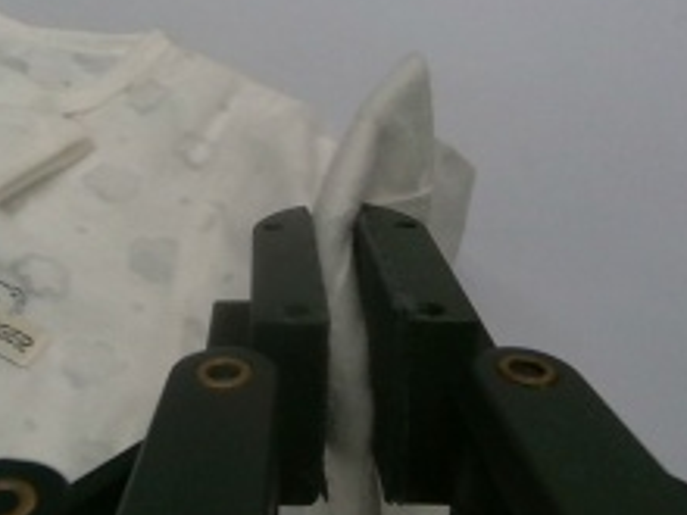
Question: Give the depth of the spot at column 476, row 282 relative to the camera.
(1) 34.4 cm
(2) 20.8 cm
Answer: 2

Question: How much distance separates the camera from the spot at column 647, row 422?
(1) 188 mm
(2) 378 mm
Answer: 1

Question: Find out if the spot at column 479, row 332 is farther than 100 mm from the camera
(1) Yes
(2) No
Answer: 2

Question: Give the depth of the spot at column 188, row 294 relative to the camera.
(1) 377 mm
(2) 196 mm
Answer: 2

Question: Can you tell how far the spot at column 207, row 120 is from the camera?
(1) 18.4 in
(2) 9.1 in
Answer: 2

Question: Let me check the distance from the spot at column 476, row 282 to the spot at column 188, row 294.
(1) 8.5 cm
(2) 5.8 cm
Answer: 1

